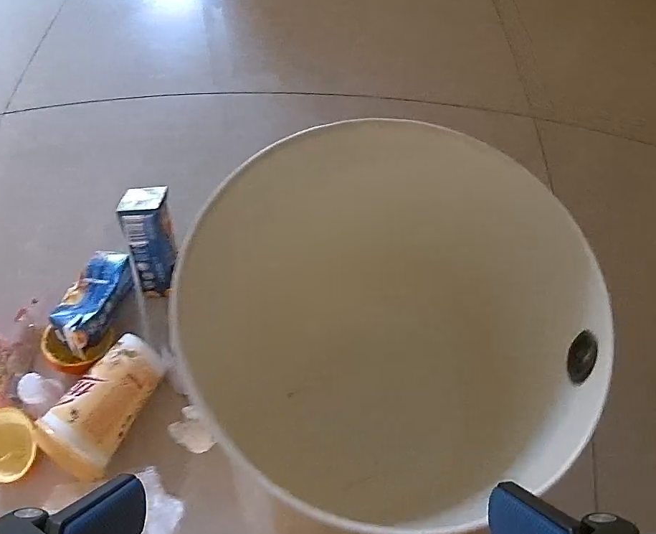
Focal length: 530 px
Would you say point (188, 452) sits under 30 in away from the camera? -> yes
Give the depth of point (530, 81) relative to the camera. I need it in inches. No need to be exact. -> roughly 36 in
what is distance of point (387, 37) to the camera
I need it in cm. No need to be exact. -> roughly 95 cm
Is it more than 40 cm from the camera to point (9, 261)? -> yes
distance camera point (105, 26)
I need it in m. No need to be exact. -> roughly 0.90 m
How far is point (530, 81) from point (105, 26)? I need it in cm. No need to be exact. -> roughly 81 cm
